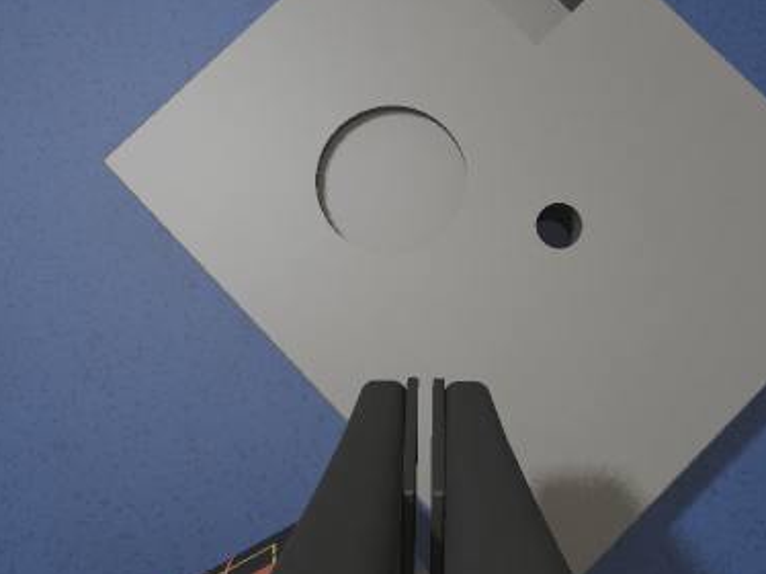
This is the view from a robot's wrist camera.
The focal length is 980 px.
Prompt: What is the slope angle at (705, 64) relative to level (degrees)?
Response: 0°.

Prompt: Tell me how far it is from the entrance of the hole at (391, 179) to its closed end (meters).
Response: 0.005 m.

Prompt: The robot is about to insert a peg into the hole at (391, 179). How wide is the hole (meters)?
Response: 0.037 m.

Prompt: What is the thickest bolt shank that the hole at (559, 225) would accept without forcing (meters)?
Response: 0.011 m.

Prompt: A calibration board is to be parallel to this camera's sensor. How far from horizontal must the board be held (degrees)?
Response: 6°.

